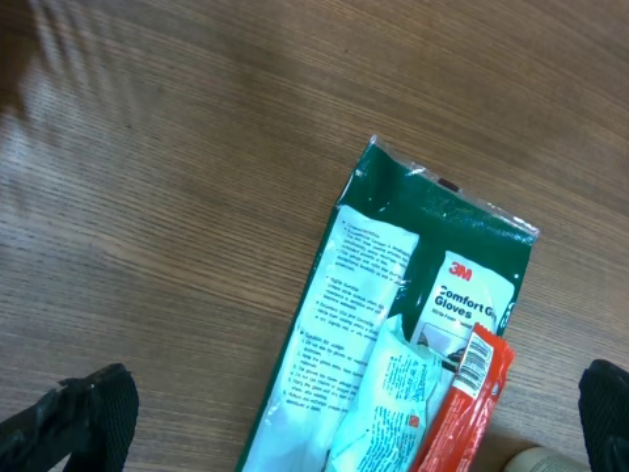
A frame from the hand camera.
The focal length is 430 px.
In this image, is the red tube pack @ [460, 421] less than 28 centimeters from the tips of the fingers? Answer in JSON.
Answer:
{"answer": true}
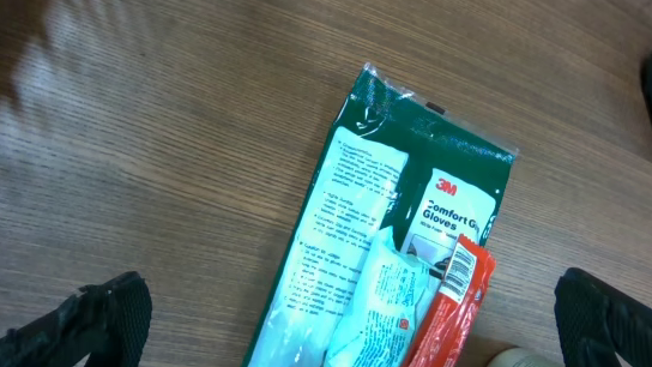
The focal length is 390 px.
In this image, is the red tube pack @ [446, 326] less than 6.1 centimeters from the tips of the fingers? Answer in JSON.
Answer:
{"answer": false}
